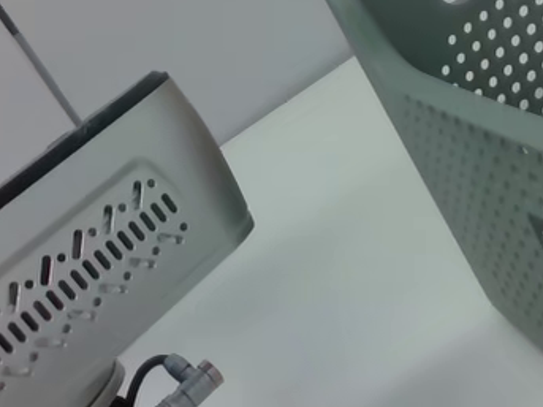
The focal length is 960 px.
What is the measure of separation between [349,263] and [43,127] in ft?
1.013

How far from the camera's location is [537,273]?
0.353 m

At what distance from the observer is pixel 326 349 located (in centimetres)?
51.0

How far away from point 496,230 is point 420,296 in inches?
5.66

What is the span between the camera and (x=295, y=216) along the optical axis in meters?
0.646

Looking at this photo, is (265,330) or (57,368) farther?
(265,330)

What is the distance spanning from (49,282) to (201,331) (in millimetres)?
368

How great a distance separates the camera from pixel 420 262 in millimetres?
530

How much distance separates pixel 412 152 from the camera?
16.18 inches

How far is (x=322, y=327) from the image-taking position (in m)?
0.527

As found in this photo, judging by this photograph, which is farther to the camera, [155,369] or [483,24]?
[155,369]

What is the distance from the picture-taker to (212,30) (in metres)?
0.780

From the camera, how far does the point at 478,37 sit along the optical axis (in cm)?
45.6

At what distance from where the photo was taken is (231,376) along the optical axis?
53.5cm

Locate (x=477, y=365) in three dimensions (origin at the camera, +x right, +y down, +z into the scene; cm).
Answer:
(9.5, 7.4, 44.2)

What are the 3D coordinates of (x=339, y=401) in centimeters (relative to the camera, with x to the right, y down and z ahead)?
(3.3, 9.7, 47.1)

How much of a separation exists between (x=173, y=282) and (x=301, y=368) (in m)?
0.280

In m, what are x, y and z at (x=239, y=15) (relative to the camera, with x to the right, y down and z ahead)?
(-0.026, -0.155, 0.783)

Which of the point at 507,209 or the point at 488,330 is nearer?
the point at 507,209

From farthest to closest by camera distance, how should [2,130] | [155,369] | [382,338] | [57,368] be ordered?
[2,130] → [155,369] → [382,338] → [57,368]

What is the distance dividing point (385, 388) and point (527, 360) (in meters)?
0.071

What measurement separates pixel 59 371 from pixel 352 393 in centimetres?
26.2

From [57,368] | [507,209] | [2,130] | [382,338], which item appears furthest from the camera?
[2,130]
